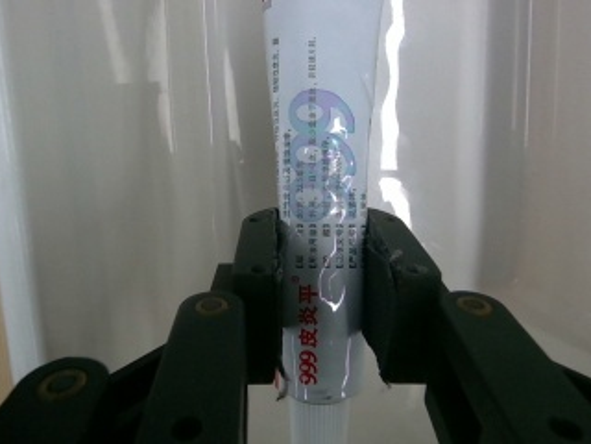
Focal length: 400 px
1. Say the depth of the surface at (248, 184).
19.7 cm
2. Which one is more in the foreground, the surface at (344, 289) or the surface at (180, 113)?
the surface at (344, 289)
3. So is the surface at (462, 110) further from the camera than 9.3 cm, would you say?
yep
4. the surface at (582, 39) further than 9.8 cm from cam
yep
